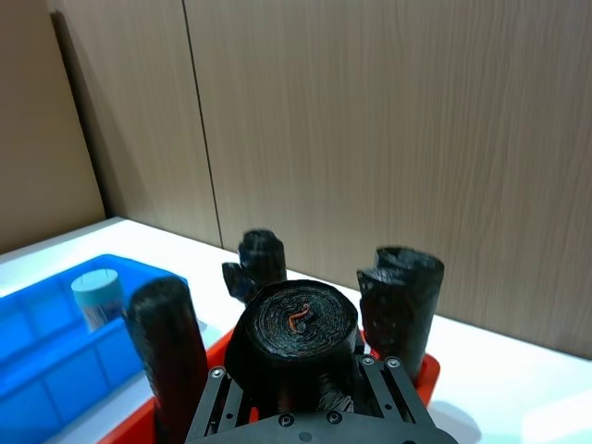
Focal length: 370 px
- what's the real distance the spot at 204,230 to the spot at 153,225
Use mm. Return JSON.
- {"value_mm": 186}
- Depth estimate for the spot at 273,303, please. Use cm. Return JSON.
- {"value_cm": 12.9}
